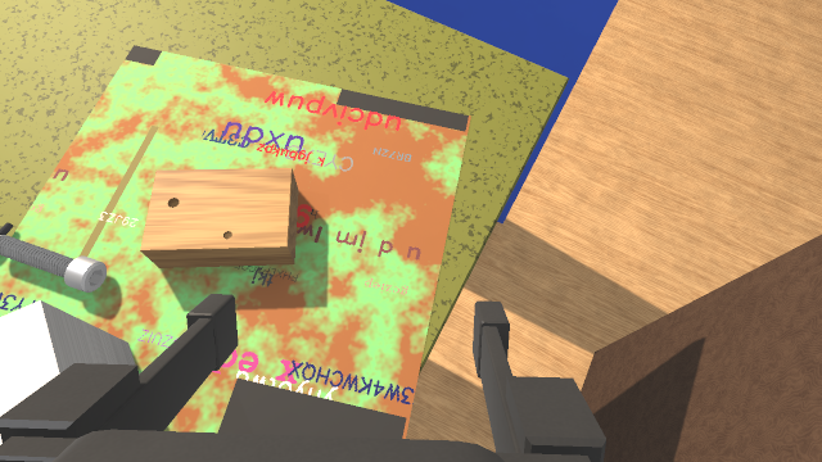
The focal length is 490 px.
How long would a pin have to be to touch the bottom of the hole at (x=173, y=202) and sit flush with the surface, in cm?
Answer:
0.6
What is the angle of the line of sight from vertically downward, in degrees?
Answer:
26
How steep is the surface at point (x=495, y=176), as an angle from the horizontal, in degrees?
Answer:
0
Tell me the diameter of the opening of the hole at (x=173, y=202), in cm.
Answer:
0.9
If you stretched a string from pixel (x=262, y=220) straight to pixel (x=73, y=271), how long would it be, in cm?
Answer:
14.2
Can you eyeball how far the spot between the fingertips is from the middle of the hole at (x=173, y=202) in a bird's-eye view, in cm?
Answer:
21.0
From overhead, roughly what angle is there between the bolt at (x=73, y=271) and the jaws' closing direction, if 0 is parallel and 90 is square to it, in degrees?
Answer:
17
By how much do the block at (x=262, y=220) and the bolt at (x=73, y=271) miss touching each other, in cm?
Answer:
3.6
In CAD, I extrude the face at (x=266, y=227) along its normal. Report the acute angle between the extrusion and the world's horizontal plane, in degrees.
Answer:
90
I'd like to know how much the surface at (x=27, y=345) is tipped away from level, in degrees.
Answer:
0
